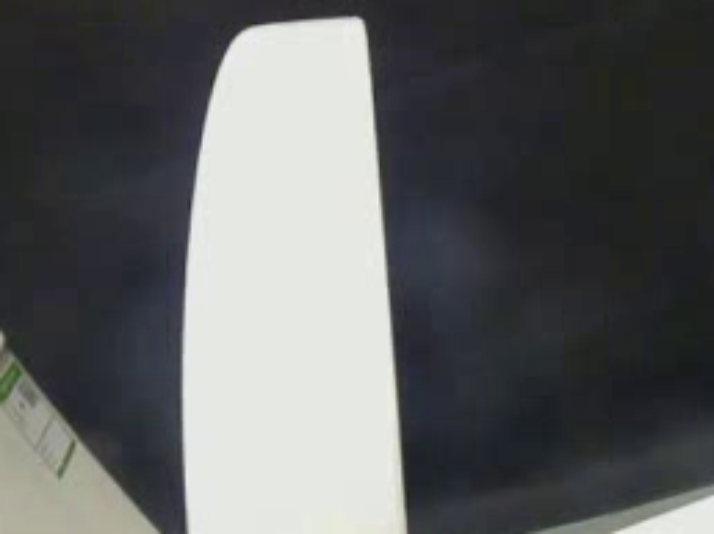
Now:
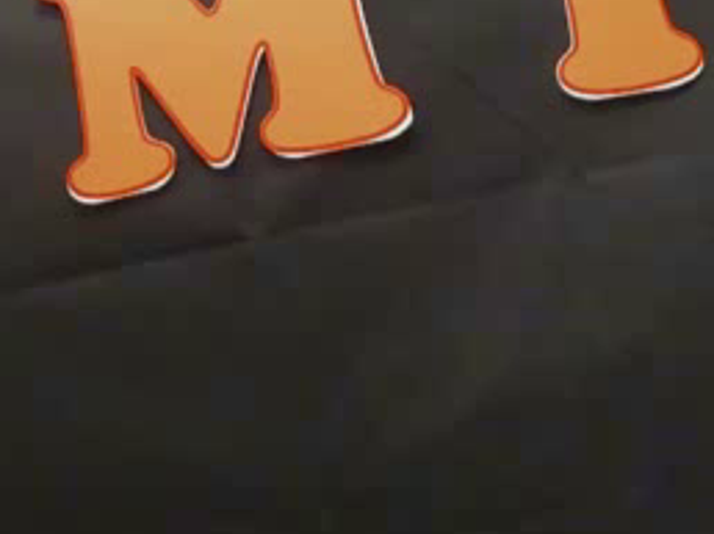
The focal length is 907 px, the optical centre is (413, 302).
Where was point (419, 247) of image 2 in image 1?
out of view
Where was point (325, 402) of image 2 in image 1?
out of view
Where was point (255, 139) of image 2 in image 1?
out of view
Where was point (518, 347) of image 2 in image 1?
out of view
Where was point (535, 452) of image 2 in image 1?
out of view
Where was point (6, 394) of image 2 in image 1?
out of view
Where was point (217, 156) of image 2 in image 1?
out of view
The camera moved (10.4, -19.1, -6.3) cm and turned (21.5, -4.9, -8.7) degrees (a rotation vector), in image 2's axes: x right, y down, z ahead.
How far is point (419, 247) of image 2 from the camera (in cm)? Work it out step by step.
Same point in image 1: out of view, so can't triangulate
Depth ≈ 94.3 cm
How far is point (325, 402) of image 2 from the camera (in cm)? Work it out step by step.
Same point in image 1: out of view, so can't triangulate
Depth ≈ 95.2 cm
